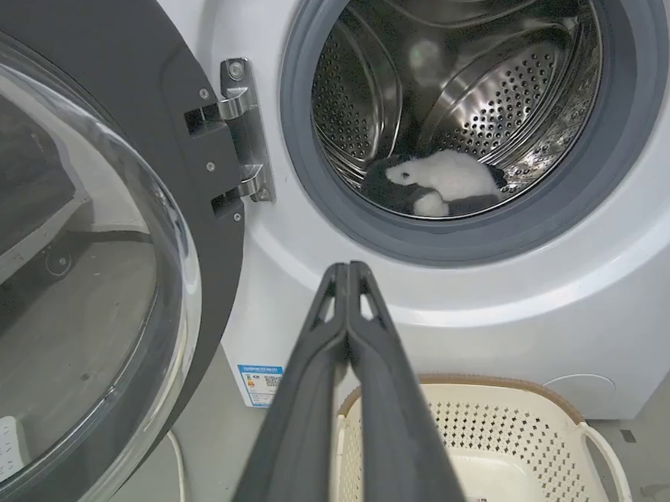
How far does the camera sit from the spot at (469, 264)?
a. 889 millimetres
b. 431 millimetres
b
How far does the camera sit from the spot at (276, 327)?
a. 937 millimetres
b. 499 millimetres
b
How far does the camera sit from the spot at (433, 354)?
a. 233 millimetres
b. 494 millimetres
b
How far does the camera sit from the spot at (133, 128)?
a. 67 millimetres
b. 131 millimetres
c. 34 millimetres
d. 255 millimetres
d
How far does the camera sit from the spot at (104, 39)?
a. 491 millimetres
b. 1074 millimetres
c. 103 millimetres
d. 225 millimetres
d
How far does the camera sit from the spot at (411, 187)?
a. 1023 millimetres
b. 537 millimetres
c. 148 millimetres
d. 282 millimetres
b
